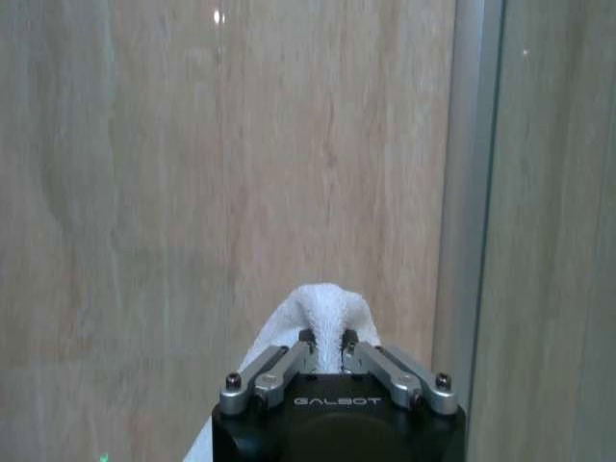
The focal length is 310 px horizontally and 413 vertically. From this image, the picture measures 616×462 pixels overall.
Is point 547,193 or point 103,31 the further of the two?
point 547,193

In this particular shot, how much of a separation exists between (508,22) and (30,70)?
512 mm

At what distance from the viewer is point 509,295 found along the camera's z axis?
421mm

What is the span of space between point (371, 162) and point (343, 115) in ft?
0.17

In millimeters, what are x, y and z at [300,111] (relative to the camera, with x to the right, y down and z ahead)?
(-11, -101, 335)

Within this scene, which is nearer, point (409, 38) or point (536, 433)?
point (409, 38)

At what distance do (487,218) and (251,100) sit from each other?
313mm

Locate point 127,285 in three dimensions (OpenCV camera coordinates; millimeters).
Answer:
(-188, 38, 315)

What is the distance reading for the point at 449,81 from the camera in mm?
366

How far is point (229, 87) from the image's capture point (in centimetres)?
31.6

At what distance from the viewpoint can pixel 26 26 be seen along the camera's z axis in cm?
27.4

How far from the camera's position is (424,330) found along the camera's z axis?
39.7 centimetres

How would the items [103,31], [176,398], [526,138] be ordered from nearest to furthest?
1. [103,31]
2. [176,398]
3. [526,138]

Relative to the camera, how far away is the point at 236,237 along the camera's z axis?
335mm

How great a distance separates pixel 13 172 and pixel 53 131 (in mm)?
45

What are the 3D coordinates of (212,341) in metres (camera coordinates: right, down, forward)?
(-0.109, 0.087, 0.341)

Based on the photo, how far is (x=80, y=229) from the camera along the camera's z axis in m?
0.30

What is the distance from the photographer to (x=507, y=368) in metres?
0.44

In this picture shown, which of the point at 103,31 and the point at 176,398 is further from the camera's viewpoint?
the point at 176,398

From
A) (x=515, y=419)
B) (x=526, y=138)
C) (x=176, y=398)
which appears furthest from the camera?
(x=515, y=419)

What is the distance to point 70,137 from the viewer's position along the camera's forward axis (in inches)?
11.43

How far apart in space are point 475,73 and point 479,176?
0.302ft

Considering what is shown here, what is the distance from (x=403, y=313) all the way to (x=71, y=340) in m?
0.37
